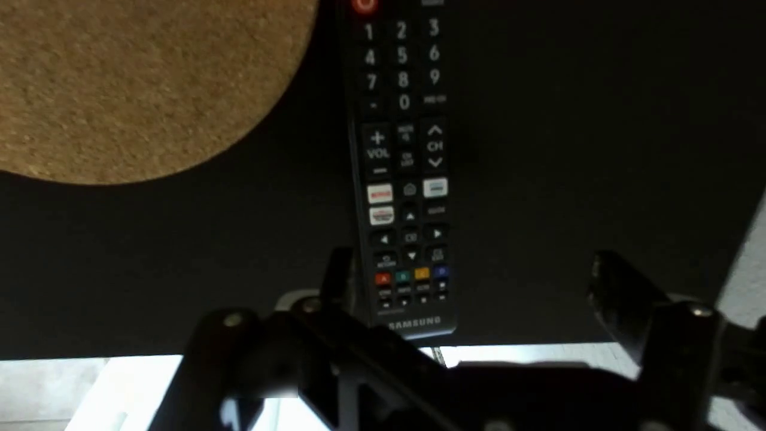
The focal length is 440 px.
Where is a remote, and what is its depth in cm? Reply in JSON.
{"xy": [392, 29], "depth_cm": 15.7}
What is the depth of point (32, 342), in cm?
20.8
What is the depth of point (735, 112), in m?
0.213
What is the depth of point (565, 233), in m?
0.228
